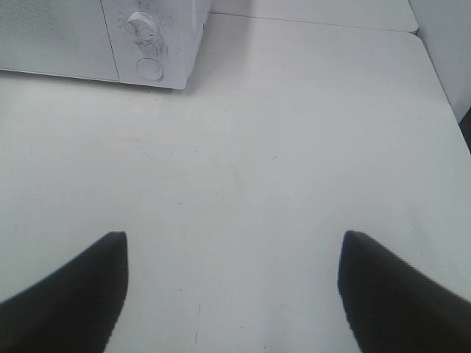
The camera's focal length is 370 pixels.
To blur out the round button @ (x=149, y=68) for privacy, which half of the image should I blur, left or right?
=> left
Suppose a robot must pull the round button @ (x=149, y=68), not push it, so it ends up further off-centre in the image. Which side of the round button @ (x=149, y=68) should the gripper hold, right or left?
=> left
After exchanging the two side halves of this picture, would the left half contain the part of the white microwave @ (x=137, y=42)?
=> no
